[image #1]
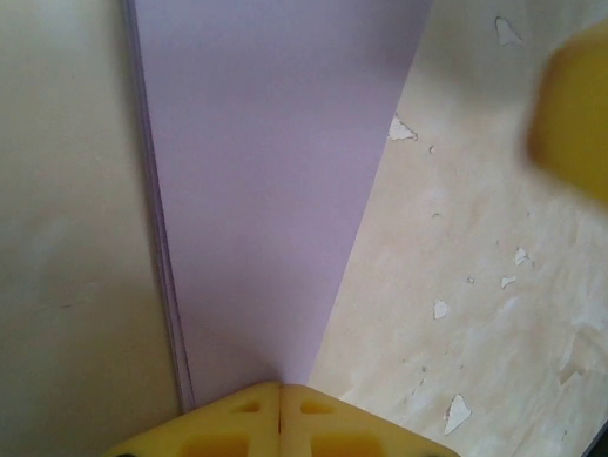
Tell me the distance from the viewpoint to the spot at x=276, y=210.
8.6 centimetres, roughly.
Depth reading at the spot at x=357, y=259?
That's 10.5 centimetres.
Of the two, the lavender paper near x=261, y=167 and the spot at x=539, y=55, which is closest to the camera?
I'd say the lavender paper near x=261, y=167.
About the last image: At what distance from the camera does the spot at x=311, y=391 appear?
It's about 8.6 centimetres away.
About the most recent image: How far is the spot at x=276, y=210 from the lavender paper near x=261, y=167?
About 0.9 centimetres.
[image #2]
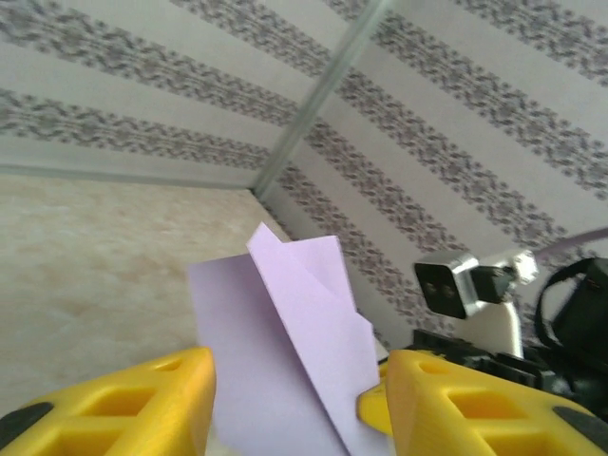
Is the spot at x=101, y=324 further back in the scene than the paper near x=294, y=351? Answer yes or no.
yes
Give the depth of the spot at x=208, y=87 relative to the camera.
The camera is 70.5 centimetres from the spot at x=208, y=87.
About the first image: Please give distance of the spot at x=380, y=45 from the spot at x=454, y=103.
Roughly 3.2 centimetres.
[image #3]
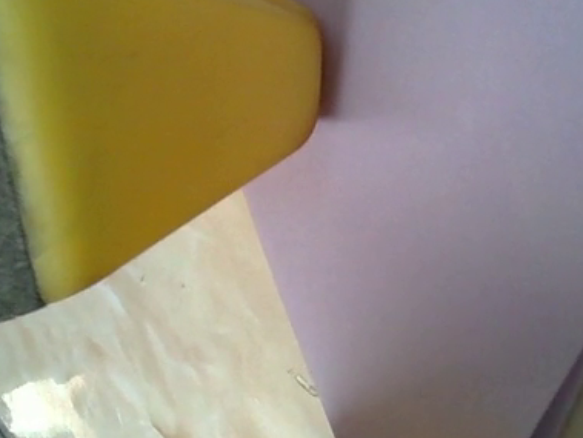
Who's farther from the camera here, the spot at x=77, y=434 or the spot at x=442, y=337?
I'd go with the spot at x=77, y=434.
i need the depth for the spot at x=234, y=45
Estimated at 6.5 centimetres.
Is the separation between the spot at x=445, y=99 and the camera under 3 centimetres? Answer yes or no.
no
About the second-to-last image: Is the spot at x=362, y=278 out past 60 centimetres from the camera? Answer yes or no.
yes
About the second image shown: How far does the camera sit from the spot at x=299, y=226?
I'd estimate 94.9 centimetres.
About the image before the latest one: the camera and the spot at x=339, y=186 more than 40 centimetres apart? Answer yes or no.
yes
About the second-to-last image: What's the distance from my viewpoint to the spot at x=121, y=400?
The camera is 7.3 centimetres from the spot at x=121, y=400.
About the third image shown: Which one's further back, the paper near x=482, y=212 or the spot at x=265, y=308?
The spot at x=265, y=308, by depth.
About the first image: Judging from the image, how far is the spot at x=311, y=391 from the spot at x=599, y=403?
Just about 25.1 centimetres.
